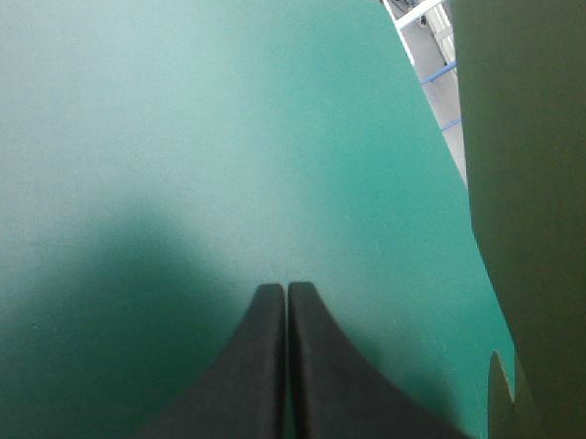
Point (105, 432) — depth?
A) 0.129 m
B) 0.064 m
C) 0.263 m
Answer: C) 0.263 m
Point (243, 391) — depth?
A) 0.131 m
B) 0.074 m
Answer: B) 0.074 m
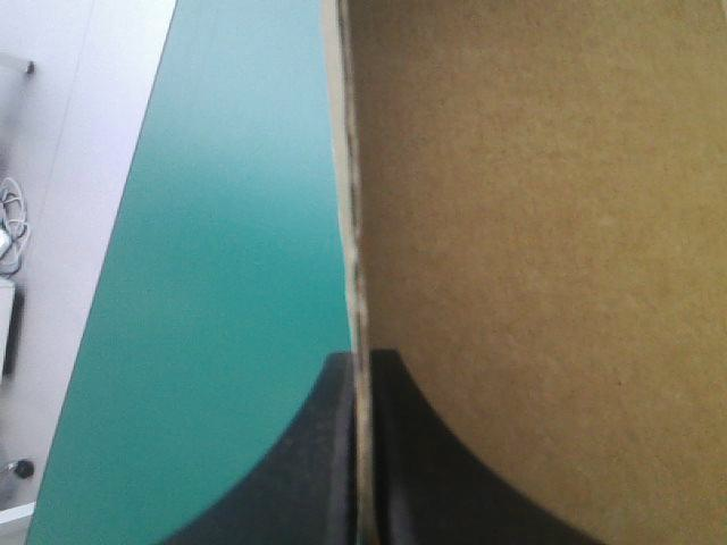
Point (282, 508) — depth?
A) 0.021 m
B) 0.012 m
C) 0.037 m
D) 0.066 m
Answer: D) 0.066 m
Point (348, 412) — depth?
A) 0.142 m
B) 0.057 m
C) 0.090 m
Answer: C) 0.090 m
